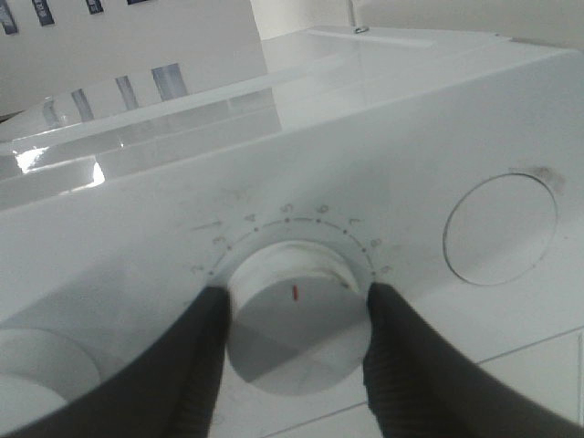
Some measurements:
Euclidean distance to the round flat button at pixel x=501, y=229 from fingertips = 6.5 cm.
